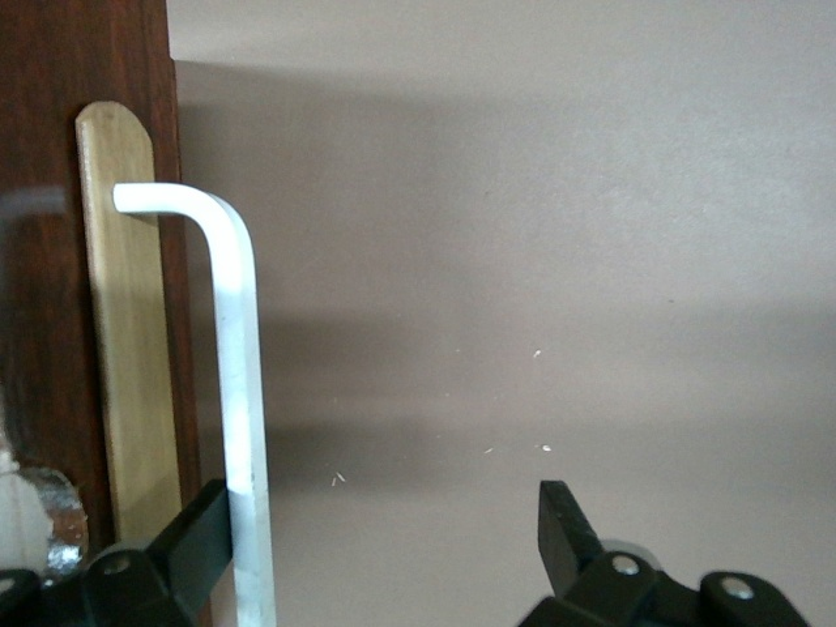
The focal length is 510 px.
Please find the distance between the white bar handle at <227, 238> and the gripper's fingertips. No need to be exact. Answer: 4 in.
